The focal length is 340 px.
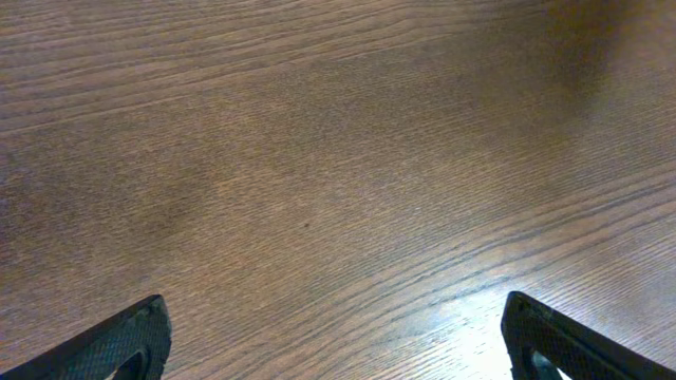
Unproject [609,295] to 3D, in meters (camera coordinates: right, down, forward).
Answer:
(0.180, 0.069, 0.226)

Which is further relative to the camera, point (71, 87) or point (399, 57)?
point (399, 57)

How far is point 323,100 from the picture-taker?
0.206 meters

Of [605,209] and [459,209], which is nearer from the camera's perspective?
[459,209]

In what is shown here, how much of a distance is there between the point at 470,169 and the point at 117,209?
0.668 ft

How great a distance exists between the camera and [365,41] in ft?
0.716

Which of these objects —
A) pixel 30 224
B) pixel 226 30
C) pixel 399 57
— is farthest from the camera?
pixel 399 57

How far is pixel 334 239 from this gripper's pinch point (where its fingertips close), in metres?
0.099

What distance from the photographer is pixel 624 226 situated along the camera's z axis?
23.7 cm

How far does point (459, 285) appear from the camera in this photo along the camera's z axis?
0.672ft

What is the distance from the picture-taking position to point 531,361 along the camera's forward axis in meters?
0.083

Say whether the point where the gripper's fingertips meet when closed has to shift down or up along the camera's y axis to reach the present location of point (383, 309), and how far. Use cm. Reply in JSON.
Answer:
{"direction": "down", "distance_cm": 3.4}

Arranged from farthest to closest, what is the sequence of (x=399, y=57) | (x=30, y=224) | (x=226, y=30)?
(x=399, y=57)
(x=226, y=30)
(x=30, y=224)

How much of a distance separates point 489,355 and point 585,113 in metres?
0.183

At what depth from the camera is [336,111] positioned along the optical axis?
0.207 m

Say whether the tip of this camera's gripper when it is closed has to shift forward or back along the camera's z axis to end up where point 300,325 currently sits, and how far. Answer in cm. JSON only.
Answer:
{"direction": "forward", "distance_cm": 8.8}

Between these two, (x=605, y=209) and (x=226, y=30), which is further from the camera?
(x=605, y=209)

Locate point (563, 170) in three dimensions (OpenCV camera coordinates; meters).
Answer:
(0.155, -0.014, 0.234)

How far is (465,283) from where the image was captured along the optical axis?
20.6cm

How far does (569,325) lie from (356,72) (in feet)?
0.586

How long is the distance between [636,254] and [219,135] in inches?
11.26

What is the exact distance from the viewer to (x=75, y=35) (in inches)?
7.18

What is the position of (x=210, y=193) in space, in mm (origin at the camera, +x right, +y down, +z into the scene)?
(-69, 2, 184)

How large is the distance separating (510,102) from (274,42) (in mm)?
162

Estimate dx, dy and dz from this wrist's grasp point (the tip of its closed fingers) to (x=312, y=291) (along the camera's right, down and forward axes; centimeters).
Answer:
(-1.4, 2.1, 9.2)

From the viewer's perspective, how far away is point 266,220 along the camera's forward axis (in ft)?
0.617

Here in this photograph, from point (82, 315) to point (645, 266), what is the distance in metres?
0.344
